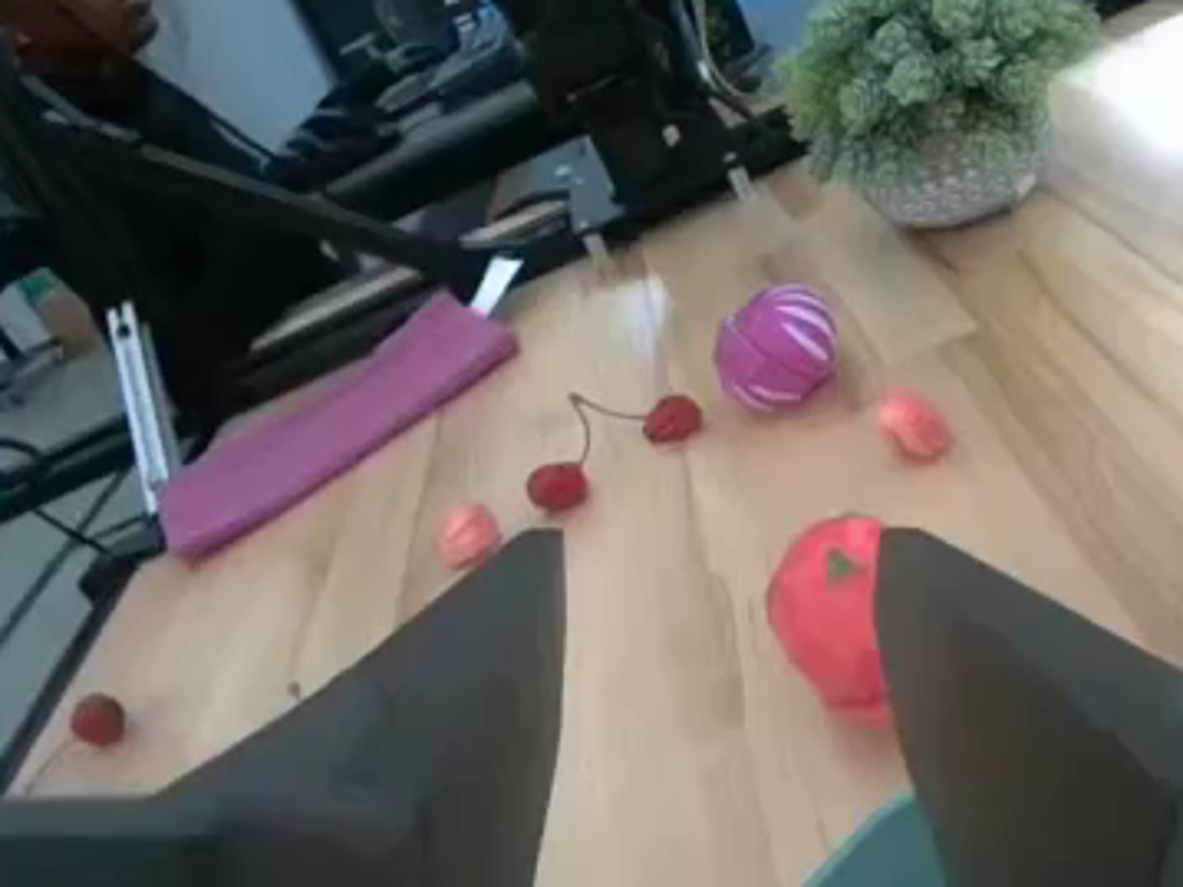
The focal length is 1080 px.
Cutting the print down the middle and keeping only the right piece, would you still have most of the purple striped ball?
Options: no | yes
yes
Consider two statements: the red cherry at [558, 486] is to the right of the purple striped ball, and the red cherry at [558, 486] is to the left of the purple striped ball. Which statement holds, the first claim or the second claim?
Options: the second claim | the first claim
the second claim
